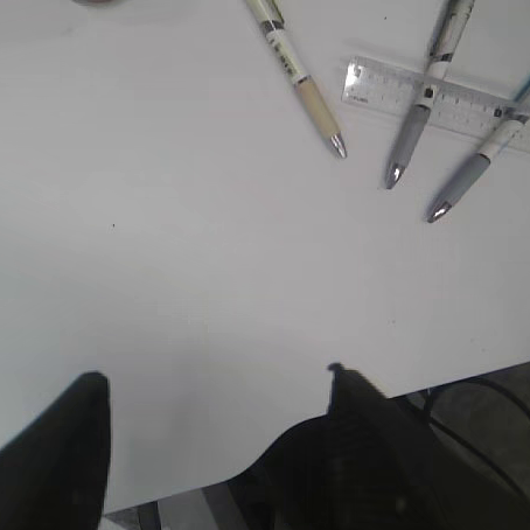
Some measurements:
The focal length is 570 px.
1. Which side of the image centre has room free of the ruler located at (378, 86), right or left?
left
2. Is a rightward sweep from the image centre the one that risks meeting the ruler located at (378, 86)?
yes
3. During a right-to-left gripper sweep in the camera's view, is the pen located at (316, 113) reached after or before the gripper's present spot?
before
